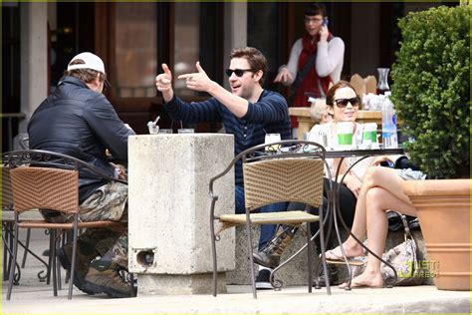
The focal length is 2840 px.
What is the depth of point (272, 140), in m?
17.953
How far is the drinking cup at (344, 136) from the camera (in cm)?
1807.8
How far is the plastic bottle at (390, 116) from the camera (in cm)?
1867.2
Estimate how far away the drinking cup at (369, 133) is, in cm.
1839.1
